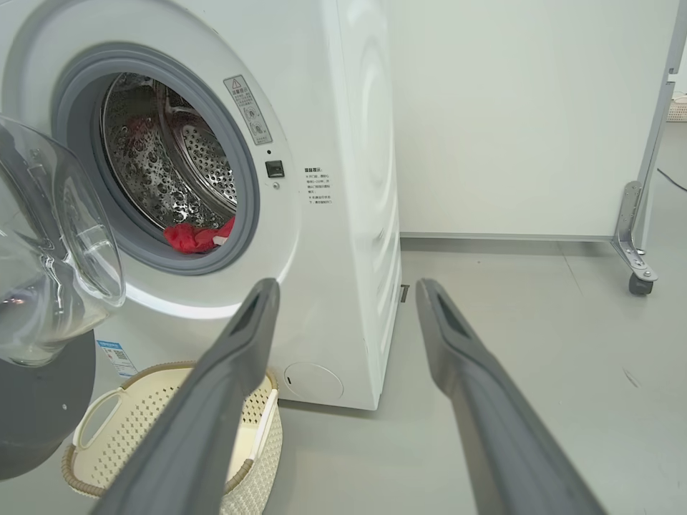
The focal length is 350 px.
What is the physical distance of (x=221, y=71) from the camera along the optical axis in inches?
15.81

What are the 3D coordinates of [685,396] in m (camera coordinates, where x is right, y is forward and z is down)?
(0.581, 0.573, 0.235)

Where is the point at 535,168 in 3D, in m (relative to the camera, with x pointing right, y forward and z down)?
(0.477, 0.904, -0.223)

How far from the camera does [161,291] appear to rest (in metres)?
0.598

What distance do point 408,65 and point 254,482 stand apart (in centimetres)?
90.5

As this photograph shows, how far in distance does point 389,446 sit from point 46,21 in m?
0.760

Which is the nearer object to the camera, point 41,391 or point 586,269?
point 41,391

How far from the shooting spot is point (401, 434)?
585mm

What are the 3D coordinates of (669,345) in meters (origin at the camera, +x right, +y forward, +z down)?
(0.640, 0.676, 0.173)

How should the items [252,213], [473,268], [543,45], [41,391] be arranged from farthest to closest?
[473,268] > [543,45] > [252,213] > [41,391]

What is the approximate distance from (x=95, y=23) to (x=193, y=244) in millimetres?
316

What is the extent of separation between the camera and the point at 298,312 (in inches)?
21.00

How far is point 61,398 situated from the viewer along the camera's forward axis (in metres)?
0.345

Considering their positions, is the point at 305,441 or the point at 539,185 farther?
the point at 539,185

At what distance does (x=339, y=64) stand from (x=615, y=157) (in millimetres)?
795

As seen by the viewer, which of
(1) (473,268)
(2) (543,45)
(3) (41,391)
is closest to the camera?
(3) (41,391)

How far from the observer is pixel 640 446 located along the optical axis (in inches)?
20.03

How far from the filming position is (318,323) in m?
0.536

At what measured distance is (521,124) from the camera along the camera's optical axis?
86.4 cm

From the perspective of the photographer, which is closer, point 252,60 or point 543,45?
point 252,60

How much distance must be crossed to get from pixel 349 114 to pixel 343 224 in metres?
0.127

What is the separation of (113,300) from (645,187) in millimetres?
1122

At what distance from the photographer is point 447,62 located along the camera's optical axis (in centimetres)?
83.9
